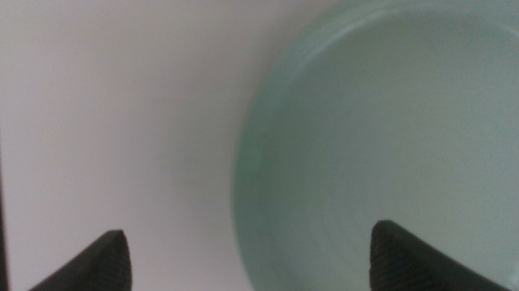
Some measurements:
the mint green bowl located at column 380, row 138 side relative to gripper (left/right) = right
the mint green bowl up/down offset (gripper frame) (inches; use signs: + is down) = -0.4
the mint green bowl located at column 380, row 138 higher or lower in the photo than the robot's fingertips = higher
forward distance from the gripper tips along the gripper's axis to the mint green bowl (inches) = 2.9
